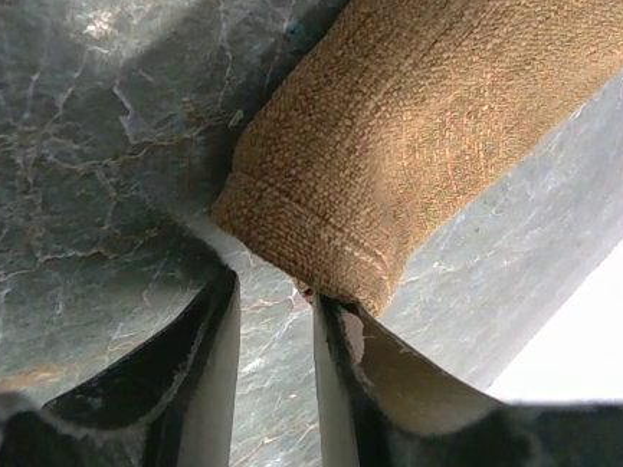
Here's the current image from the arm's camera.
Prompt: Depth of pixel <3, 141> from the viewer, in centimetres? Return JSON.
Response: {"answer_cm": 8.1}

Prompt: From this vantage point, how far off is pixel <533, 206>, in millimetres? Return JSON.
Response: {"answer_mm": 327}

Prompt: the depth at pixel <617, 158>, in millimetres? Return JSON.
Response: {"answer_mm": 413}

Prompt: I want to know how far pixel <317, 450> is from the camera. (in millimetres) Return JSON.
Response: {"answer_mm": 352}

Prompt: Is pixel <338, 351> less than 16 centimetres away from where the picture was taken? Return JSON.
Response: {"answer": true}

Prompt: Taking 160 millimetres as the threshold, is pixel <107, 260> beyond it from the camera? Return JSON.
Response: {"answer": false}

